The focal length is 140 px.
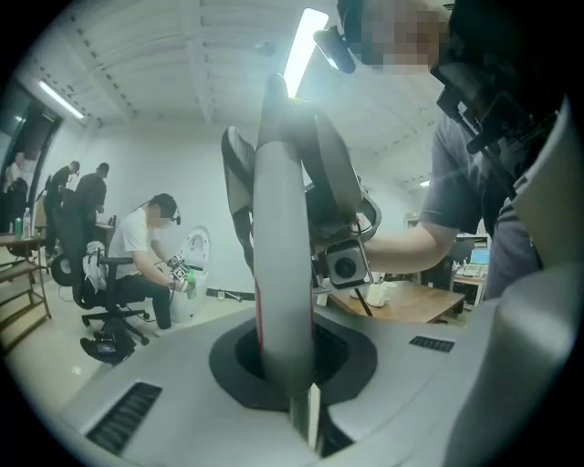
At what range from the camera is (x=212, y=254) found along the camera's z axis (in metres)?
1.804

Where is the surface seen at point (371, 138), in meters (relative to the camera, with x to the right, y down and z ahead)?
(1.549, -1.682, 2.048)

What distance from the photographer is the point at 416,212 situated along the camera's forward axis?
9.203ft

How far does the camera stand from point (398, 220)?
113.04 inches

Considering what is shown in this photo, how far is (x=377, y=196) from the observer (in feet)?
8.363

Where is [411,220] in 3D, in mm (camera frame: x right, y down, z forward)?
(3208, -217, 2891)

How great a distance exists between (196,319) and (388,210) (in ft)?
12.625

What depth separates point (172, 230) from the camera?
1.642 metres

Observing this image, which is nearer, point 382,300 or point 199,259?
point 382,300

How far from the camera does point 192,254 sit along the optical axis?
146.2cm

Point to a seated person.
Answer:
(142, 250)

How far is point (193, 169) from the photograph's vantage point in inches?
69.01

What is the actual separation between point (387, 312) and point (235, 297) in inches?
76.27

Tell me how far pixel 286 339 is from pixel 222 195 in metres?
2.122

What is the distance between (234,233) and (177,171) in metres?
1.332

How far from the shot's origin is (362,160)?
2.494 metres

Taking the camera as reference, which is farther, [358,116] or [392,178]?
[392,178]

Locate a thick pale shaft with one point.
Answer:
(284, 238)

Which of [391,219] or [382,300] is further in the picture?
[391,219]
